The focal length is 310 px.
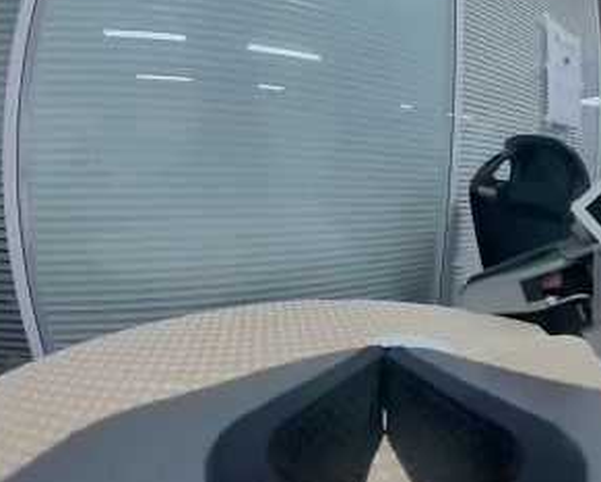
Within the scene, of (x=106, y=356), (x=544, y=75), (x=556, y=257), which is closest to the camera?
(x=556, y=257)

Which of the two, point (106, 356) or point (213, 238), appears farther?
point (213, 238)

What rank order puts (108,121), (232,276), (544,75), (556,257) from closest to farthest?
(556,257) → (108,121) → (232,276) → (544,75)

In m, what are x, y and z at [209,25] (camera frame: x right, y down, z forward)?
(-0.210, -0.439, 0.569)

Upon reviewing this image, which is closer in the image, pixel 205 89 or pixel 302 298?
pixel 205 89

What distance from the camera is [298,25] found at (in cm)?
61.5

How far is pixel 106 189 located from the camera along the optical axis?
0.60m

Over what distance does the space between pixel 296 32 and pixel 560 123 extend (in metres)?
1.13

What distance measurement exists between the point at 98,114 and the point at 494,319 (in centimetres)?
86.9

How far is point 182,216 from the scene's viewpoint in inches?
25.82

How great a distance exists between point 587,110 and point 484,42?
82.1 cm

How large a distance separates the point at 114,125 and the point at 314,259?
0.53 meters

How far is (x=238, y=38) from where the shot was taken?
591 millimetres

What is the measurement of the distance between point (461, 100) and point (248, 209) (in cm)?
68.1

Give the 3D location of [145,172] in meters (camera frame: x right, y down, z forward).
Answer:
(-0.318, -0.130, 0.614)

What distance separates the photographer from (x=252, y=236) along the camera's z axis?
2.328ft

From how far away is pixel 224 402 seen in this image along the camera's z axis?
3.16 inches

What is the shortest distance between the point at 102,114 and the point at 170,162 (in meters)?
0.17

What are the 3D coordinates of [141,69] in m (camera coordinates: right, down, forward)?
(-0.333, -0.329, 0.558)

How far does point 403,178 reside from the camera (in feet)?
2.59

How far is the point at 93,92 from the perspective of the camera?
1.785 feet

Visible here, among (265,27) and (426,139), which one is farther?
(426,139)

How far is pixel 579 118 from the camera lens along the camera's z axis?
3.199 feet
